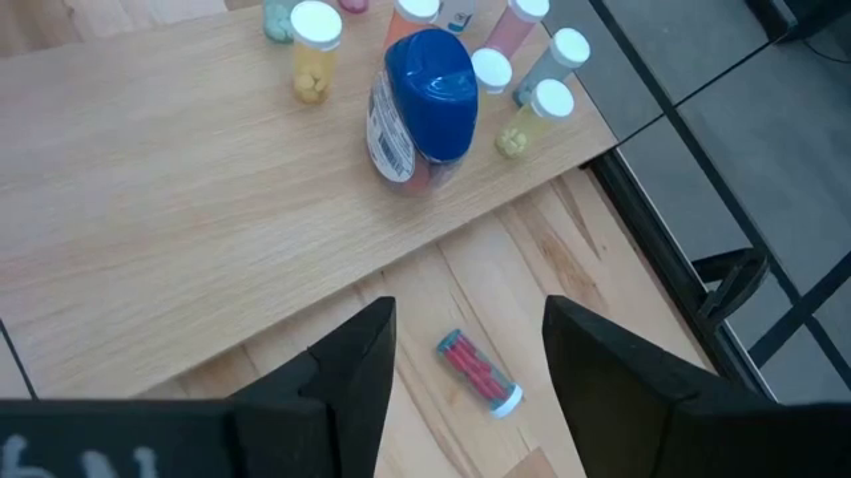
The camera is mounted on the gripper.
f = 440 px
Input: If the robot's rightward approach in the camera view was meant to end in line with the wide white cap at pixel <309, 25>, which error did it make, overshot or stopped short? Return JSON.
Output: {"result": "overshot"}
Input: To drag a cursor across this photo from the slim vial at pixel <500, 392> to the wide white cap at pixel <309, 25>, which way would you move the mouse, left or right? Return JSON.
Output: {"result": "left"}
